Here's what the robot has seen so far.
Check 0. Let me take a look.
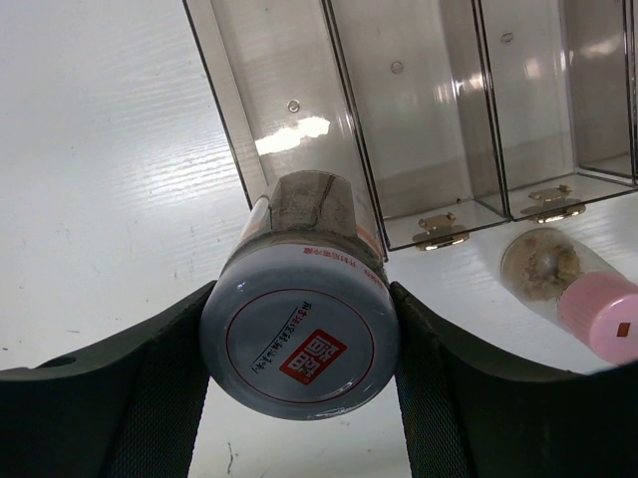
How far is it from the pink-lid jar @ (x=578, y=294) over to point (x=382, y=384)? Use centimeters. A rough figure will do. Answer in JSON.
{"answer_cm": 18}
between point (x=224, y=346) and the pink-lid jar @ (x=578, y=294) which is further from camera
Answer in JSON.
{"answer": "pink-lid jar @ (x=578, y=294)"}
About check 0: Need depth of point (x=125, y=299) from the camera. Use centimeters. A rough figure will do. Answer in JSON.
{"answer_cm": 34}
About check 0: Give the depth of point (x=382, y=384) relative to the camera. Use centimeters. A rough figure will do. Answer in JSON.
{"answer_cm": 12}
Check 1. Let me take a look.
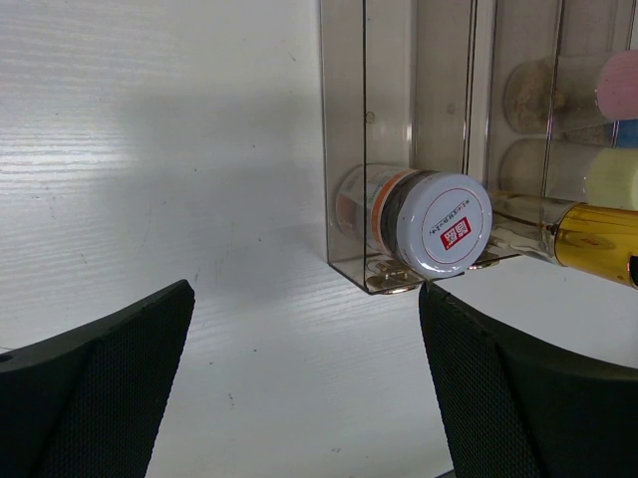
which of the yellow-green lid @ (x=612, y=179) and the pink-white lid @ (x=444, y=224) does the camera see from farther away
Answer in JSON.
{"answer": "yellow-green lid"}
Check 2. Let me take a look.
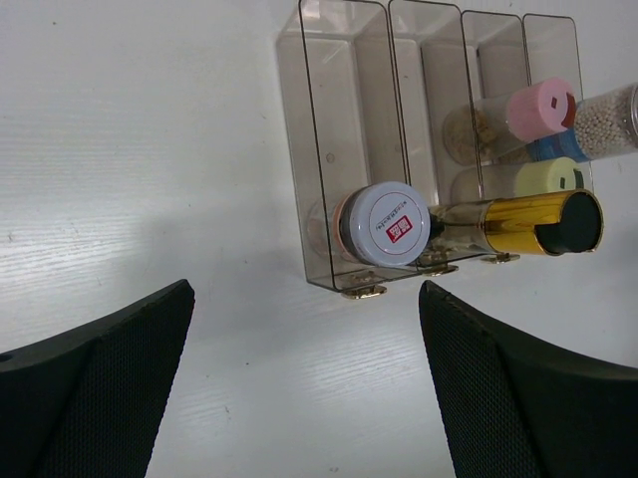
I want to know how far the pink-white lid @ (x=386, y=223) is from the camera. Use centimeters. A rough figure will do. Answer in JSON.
{"answer_cm": 27}
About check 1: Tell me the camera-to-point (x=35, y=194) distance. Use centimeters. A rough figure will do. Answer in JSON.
{"answer_cm": 22}
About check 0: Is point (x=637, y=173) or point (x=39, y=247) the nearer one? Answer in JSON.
{"answer": "point (x=637, y=173)"}
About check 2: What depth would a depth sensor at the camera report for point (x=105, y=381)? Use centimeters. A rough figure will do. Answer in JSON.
{"answer_cm": 9}
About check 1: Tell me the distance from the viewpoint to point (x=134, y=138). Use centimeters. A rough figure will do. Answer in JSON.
{"answer_cm": 24}
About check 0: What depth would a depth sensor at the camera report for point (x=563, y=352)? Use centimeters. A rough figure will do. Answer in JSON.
{"answer_cm": 34}
